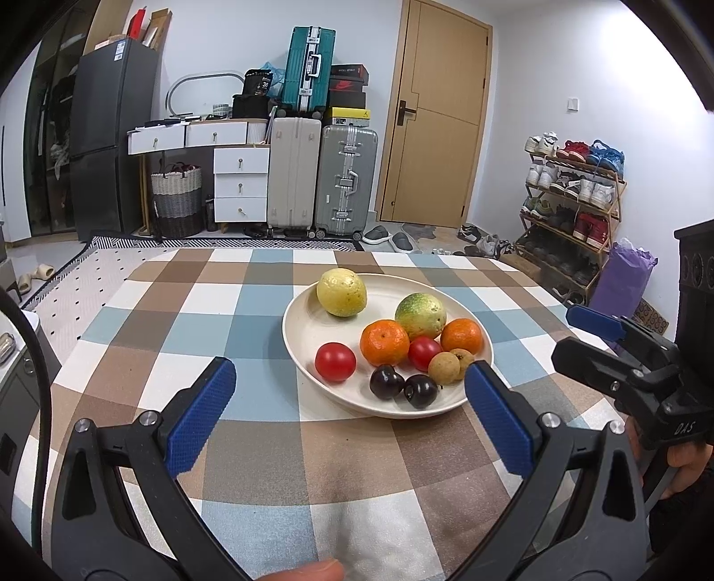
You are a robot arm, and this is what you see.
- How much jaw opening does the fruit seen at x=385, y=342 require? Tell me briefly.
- Approximately 40 mm.
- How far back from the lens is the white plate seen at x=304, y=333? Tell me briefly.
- Estimated at 253 mm.
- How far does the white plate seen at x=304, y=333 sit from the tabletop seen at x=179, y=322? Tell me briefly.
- Best guess: 136 mm.
